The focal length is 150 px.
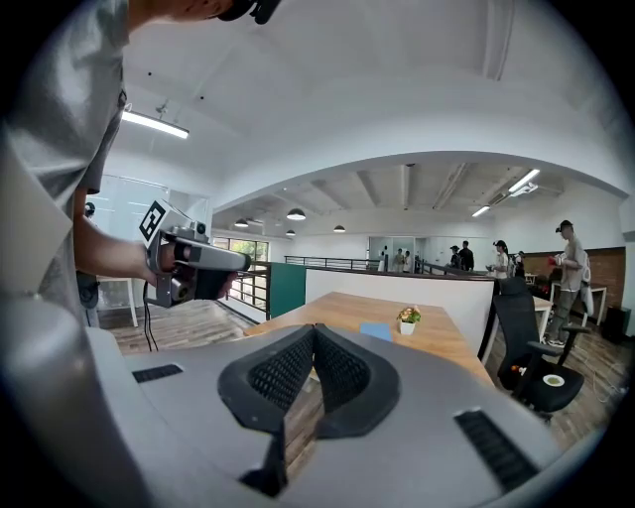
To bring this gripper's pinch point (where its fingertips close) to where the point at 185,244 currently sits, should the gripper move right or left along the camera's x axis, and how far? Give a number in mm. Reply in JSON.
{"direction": "left", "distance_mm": 176}

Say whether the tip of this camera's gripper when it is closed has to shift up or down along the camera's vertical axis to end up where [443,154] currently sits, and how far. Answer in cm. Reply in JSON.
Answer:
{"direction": "up", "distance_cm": 100.3}

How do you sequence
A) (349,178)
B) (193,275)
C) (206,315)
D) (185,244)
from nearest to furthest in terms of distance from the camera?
(185,244) → (193,275) → (206,315) → (349,178)

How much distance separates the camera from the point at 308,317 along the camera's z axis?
0.851m

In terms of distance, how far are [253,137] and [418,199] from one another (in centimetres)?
599.1

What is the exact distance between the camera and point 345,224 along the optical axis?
6840mm

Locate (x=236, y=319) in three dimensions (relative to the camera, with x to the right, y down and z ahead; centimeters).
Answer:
(-140.7, 117.5, 225.8)

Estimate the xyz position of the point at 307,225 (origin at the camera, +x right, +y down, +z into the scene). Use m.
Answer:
(-0.557, -1.224, 7.040)

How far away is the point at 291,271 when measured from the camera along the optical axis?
1.838m

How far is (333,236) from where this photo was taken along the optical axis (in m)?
6.897

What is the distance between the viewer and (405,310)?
0.680m

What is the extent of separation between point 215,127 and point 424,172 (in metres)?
5.279

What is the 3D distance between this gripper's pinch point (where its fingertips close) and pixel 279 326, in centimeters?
71.5

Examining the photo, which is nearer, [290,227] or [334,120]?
[334,120]

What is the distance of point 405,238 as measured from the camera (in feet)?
19.714

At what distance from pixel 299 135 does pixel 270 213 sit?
4681mm

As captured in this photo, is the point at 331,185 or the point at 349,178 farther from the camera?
the point at 331,185

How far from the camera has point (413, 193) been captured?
4.887 metres

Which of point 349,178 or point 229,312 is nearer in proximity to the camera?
point 229,312

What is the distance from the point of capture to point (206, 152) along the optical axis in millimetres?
2670

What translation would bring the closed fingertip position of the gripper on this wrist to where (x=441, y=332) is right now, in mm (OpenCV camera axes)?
(659, 382, 505)

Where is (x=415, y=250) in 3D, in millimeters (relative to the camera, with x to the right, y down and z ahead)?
(4117, -41, 5782)

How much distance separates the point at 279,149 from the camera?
212.8 centimetres

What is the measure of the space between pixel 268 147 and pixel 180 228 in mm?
2862

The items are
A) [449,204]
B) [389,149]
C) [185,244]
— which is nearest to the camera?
[185,244]

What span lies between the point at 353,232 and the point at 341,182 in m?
2.610

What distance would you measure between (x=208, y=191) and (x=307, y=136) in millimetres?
2623
